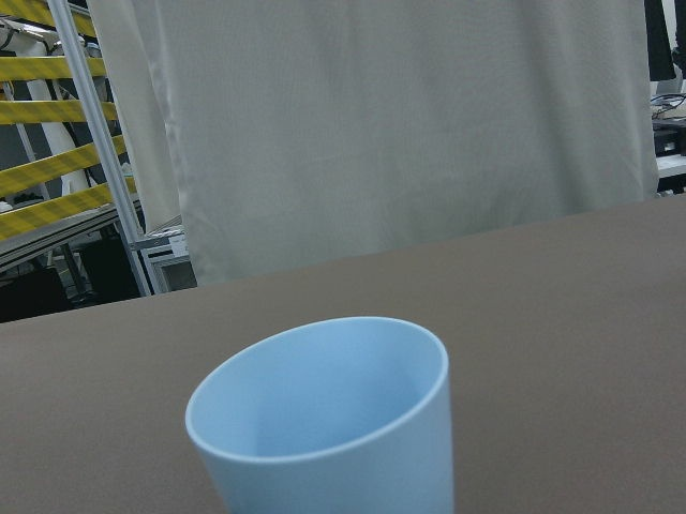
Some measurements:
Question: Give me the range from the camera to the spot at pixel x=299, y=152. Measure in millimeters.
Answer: 1103 millimeters

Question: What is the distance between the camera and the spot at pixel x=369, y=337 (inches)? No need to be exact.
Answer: 7 inches

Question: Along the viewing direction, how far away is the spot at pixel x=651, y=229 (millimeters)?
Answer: 444 millimeters

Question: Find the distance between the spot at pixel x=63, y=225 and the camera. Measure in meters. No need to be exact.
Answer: 1.90 meters

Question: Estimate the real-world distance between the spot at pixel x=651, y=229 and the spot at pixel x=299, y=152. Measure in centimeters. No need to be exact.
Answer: 79 centimeters

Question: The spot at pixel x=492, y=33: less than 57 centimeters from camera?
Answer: No

